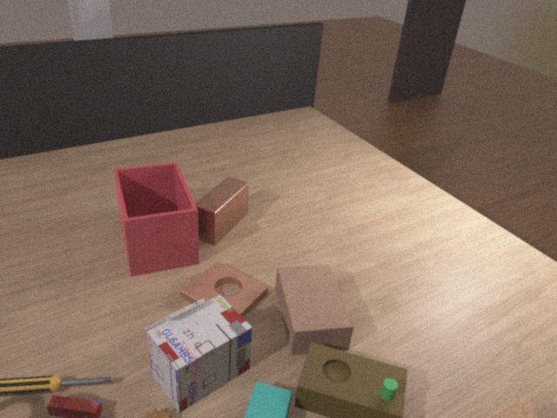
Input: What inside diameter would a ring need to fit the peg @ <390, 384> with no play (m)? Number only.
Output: 0.015
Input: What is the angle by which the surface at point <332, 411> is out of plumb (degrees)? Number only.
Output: 0
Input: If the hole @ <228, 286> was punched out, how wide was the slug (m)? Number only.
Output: 0.042
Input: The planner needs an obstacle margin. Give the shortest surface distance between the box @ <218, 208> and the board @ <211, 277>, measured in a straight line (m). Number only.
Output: 0.054
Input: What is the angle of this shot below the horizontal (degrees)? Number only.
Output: 34
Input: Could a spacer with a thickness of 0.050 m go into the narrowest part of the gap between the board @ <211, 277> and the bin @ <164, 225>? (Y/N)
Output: N
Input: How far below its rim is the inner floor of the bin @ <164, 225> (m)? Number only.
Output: 0.098
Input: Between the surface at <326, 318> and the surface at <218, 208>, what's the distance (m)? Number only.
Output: 0.266
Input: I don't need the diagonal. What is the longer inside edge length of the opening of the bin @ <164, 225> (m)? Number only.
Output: 0.141
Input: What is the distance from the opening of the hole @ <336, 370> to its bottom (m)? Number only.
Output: 0.007
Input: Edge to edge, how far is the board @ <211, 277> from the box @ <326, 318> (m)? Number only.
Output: 0.012
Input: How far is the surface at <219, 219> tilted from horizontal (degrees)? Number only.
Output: 90
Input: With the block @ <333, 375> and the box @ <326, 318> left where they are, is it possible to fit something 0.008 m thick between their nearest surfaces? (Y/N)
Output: Y
